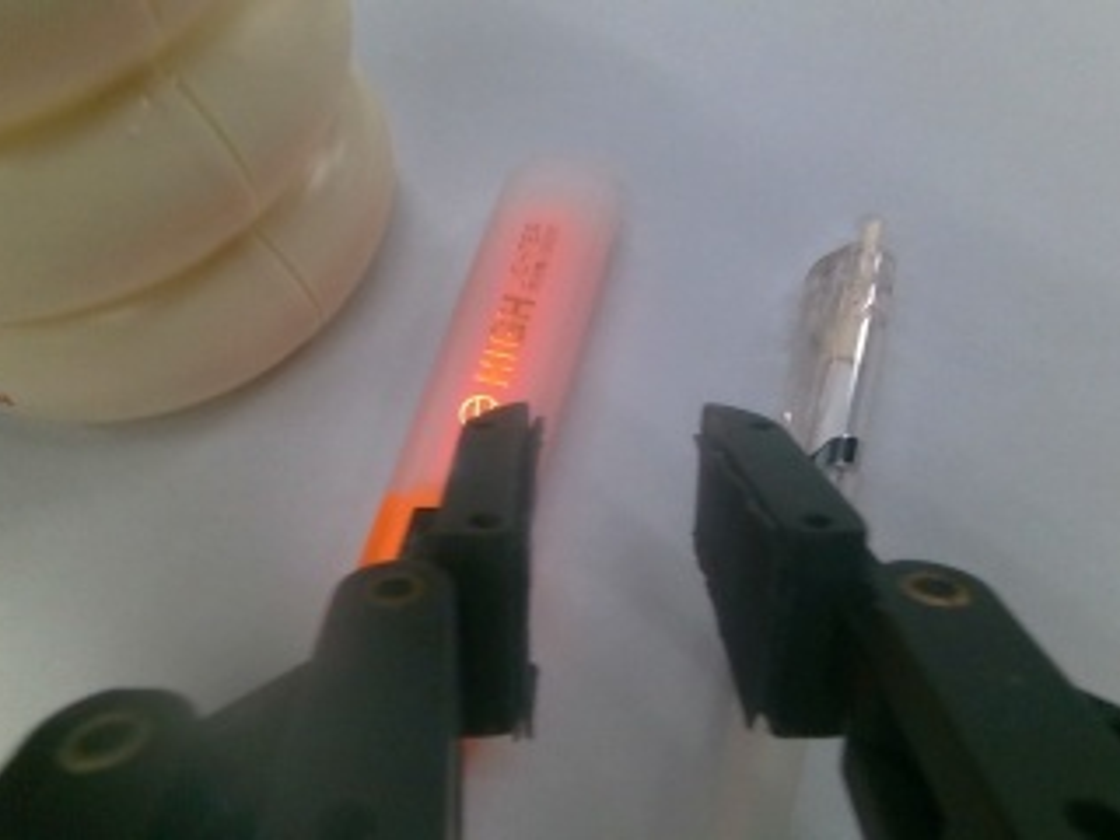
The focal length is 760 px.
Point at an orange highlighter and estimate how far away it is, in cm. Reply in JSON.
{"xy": [526, 316], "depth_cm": 14.0}
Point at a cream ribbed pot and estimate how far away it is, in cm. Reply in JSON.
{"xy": [71, 194], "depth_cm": 10.0}
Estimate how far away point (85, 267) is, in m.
0.108
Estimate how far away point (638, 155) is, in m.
0.175
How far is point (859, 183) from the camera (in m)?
0.167
